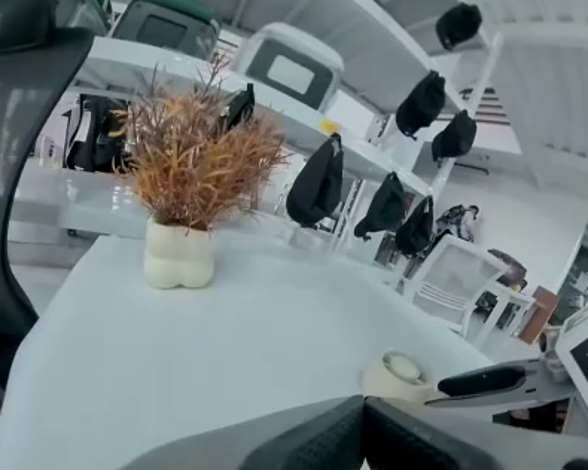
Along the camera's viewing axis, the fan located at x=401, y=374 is 6.5in out.
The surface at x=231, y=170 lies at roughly 10.8in from the camera.
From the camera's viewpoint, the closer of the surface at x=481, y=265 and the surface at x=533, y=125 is the surface at x=481, y=265.
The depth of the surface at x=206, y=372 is 6.7in.
